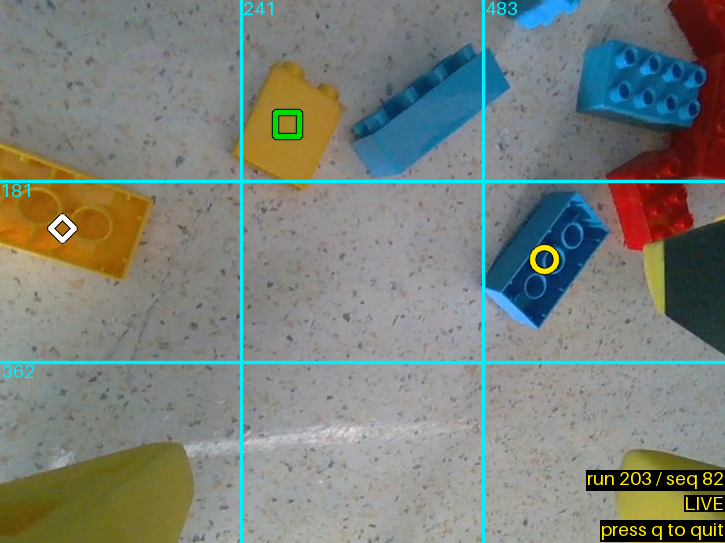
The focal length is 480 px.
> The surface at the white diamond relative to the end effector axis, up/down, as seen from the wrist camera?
Up by 0.02 m.
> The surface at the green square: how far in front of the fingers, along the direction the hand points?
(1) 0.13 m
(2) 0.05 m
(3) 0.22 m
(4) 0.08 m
1
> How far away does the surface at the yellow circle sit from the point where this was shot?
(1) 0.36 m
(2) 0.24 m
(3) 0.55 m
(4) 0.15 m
2
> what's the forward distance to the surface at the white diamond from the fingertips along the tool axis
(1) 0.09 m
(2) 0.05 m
1
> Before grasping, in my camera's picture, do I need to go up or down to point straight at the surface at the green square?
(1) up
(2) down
1
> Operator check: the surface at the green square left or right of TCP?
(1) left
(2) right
1
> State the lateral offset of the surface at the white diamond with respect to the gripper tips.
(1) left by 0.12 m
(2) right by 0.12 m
1
